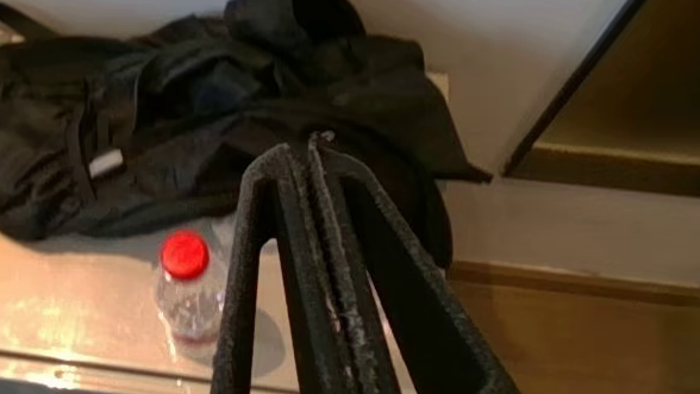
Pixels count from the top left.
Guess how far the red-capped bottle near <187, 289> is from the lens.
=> Somewhere near 51.4 centimeters.
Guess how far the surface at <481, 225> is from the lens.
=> Somewhere near 132.7 centimeters.
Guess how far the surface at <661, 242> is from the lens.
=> Somewhere near 136.3 centimeters.
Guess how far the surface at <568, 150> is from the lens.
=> Somewhere near 109.1 centimeters.
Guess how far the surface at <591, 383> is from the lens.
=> Somewhere near 153.4 centimeters.
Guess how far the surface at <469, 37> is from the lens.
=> Somewhere near 81.7 centimeters.
